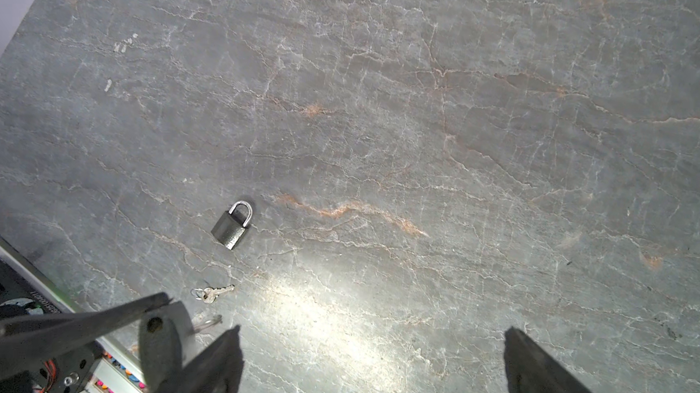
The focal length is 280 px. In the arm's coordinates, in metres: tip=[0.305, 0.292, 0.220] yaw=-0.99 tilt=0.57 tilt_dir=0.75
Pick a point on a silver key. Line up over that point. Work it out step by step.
Silver key: pixel (204, 293)
Going straight down, the gripper lands at: (389, 257)
Error right in the image ≈ -0.215 m
Error up in the image ≈ -0.040 m
Image right, in the arm's axes = (cos(yaw), sin(yaw)) = (cos(-0.99), sin(-0.99)) = (0.549, -0.836)
Image up, in the arm's axes = (-sin(yaw), cos(yaw)) = (0.836, 0.549)
Move = error right × image right + error up × image up = -0.215 × (0.549, -0.836) + (-0.040) × (0.836, 0.549) = (-0.151, 0.158) m
New position = tip + move = (0.305, 0.292) + (-0.151, 0.158) = (0.154, 0.450) m
Length of the move = √((-0.151)² + 0.158²) = 0.219 m
Lined up before moving (within 0.02 m)? 0.219 ≥ 0.02, so no
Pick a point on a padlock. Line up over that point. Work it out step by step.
Padlock: pixel (229, 230)
Going straight down, the gripper lands at: (389, 257)
Error right in the image ≈ -0.179 m
Error up in the image ≈ 0.029 m
Image right, in the arm's axes = (cos(yaw), sin(yaw)) = (cos(-0.99), sin(-0.99)) = (0.549, -0.836)
Image up, in the arm's axes = (-sin(yaw), cos(yaw)) = (0.836, 0.549)
Move = error right × image right + error up × image up = -0.179 × (0.549, -0.836) + 0.029 × (0.836, 0.549) = (-0.074, 0.166) m
New position = tip + move = (0.305, 0.292) + (-0.074, 0.166) = (0.231, 0.458) m
Length of the move = √((-0.074)² + 0.166²) = 0.182 m
Lined up before moving (within 0.02 m)? 0.182 ≥ 0.02, so no
